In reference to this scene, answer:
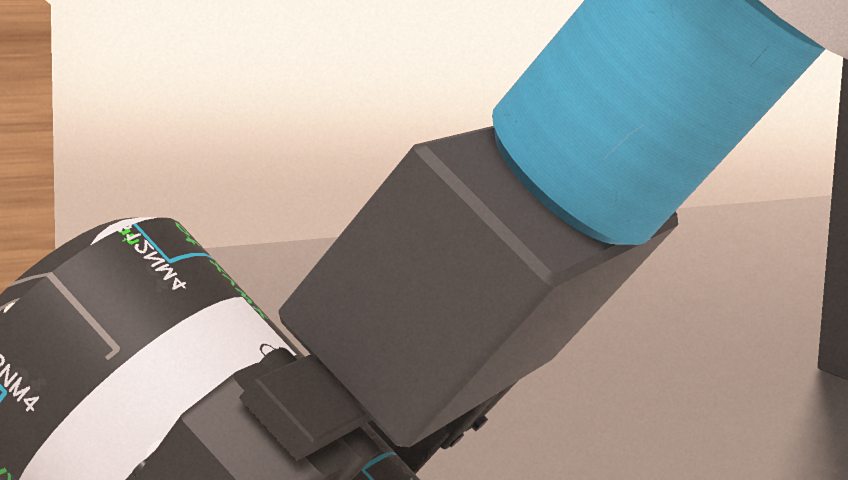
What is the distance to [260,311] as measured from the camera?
0.39 m

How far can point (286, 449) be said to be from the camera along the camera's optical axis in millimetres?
302

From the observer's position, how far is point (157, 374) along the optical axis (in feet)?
1.16

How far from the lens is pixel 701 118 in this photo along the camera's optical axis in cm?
30.5

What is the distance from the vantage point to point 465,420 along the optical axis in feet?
1.29

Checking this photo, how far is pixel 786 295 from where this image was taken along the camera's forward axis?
14.012 feet

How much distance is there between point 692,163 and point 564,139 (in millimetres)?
25

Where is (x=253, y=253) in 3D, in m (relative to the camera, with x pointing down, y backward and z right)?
(0.037, -4.564, -0.470)

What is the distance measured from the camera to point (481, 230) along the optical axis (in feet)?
0.98

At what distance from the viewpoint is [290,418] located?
30.1 centimetres

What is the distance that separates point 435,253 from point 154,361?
82mm

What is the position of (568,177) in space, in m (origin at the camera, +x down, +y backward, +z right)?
(-0.012, -0.312, 0.027)

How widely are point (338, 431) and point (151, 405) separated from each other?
59 mm

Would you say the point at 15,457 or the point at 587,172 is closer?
the point at 587,172

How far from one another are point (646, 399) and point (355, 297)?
122.30 inches

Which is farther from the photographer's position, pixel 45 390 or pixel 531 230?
pixel 45 390

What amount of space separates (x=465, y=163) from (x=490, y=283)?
24 millimetres

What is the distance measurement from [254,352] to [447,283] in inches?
3.05

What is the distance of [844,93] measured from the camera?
347.7cm

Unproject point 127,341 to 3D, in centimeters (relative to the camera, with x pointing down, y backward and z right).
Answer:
(2.2, -35.6, -6.4)

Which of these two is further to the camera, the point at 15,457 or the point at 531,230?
the point at 15,457
